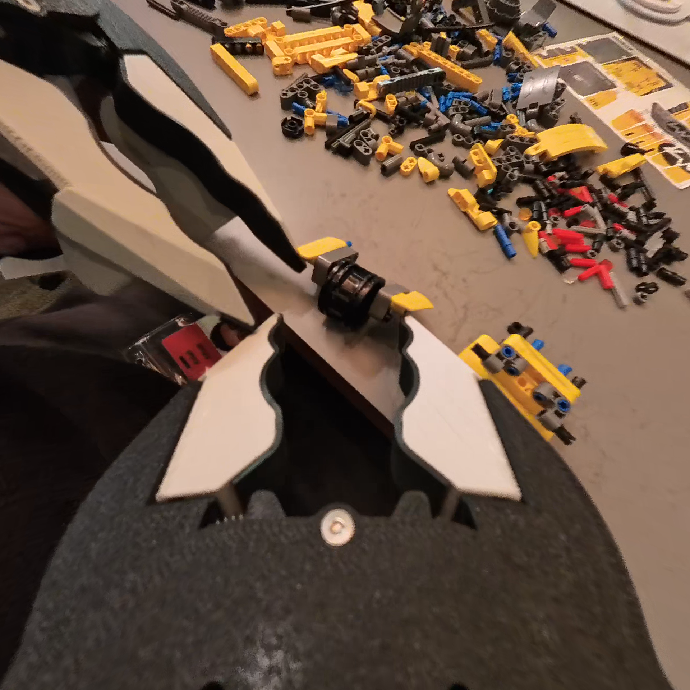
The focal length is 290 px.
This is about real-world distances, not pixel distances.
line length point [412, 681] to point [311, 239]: 177 mm.
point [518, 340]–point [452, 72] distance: 249 mm.
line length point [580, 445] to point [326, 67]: 303 mm.
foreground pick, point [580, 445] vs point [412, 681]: Point [412, 681].
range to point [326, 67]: 220 mm.
